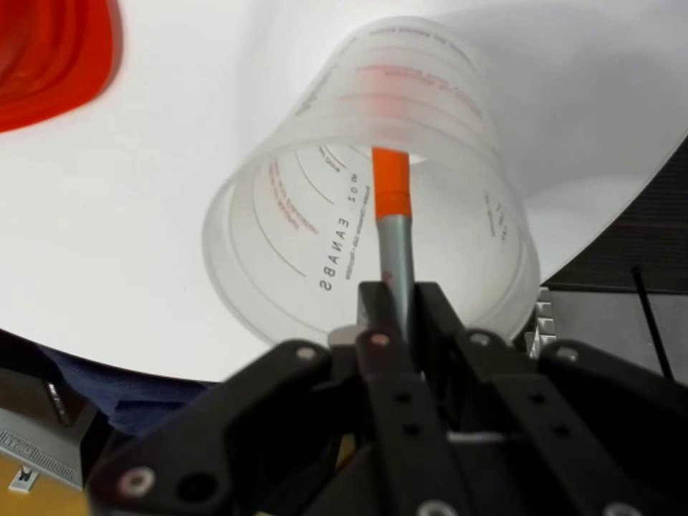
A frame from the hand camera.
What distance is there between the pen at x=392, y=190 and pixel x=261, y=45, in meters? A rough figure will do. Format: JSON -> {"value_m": 0.10}
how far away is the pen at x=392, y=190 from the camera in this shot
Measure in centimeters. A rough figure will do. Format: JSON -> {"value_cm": 16}
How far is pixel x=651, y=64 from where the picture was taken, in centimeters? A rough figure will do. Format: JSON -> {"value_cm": 20}
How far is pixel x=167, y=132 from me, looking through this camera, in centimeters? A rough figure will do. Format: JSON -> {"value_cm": 25}
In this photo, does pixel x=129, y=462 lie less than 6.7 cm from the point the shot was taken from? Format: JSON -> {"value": false}
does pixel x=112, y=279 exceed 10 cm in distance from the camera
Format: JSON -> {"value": true}
